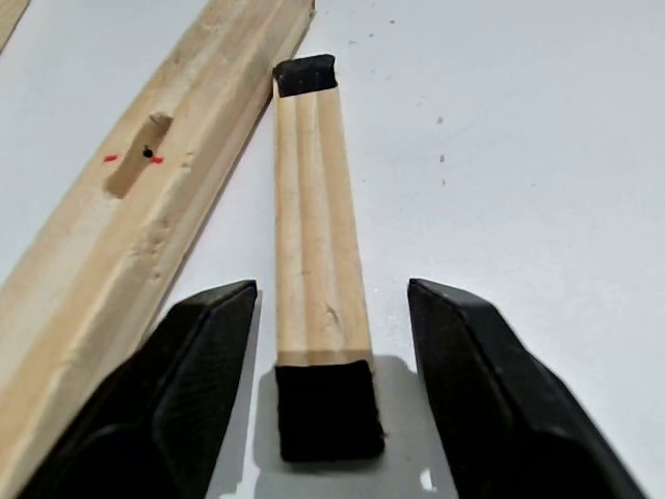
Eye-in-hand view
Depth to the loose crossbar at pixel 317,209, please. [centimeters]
10.0 cm

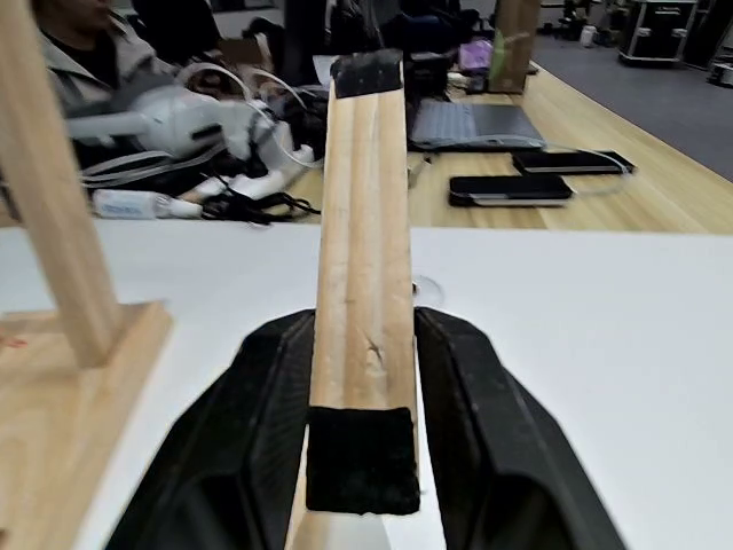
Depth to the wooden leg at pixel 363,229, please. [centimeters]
11.5 cm

